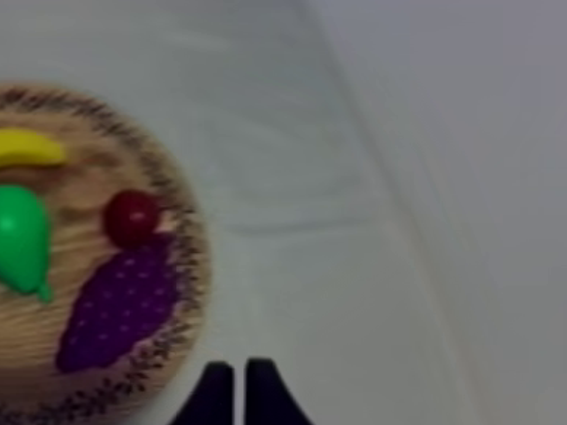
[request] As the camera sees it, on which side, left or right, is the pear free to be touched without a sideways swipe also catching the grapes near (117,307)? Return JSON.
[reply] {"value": "left"}
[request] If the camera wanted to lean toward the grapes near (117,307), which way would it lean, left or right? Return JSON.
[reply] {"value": "left"}
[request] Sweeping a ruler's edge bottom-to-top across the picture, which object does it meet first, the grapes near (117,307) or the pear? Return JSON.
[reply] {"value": "the grapes"}
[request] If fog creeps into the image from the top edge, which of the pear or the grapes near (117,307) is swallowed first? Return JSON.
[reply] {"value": "the pear"}
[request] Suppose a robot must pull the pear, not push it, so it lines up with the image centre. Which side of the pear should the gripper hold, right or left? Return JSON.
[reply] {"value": "right"}
